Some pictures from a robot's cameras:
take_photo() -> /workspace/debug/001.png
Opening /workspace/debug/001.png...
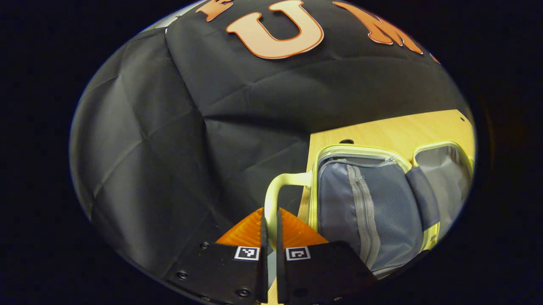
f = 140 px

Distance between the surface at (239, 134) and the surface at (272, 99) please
Somewhere around 23.5 cm.
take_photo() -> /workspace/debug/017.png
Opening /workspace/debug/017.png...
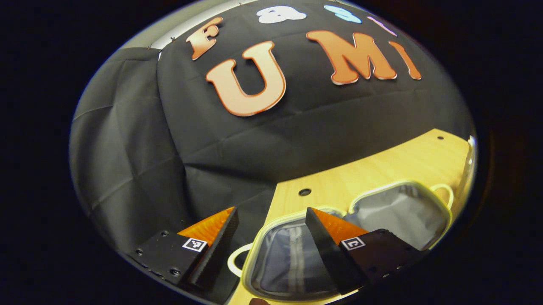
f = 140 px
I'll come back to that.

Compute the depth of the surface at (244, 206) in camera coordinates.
Looks like 68.9 cm.
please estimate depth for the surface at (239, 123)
Its depth is about 54.9 cm.
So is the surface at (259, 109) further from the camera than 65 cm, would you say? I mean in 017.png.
No.
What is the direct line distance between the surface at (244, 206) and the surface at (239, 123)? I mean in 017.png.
approx 49.2 cm
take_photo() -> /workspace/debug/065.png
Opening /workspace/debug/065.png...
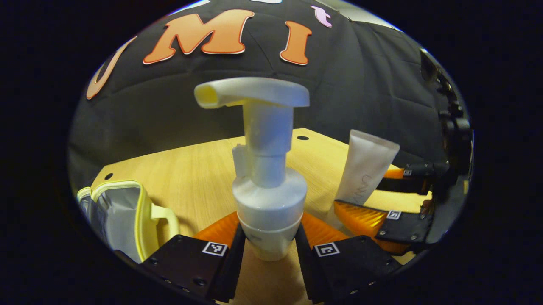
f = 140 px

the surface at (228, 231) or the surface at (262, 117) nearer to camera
The surface at (262, 117), I think.
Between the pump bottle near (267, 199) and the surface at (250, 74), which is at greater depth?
The surface at (250, 74) lies farther out.
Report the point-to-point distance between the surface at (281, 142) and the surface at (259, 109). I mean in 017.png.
roughly 18.5 cm
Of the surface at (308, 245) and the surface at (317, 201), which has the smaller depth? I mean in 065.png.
The surface at (308, 245) sits closer.
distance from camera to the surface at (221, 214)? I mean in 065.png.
23.1 cm from the camera.
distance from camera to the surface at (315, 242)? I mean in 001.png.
Roughly 7.5 cm.
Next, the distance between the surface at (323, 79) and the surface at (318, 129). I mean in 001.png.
Around 25.8 cm.
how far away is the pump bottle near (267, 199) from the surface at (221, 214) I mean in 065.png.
About 21.2 cm apart.
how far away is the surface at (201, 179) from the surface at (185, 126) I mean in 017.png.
roughly 32.8 cm
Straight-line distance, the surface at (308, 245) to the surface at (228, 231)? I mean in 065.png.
Approximately 6.4 cm.
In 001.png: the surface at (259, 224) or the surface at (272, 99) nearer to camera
The closer one is the surface at (259, 224).
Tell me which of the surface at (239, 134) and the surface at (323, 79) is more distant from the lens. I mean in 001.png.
The farther one is the surface at (239, 134).
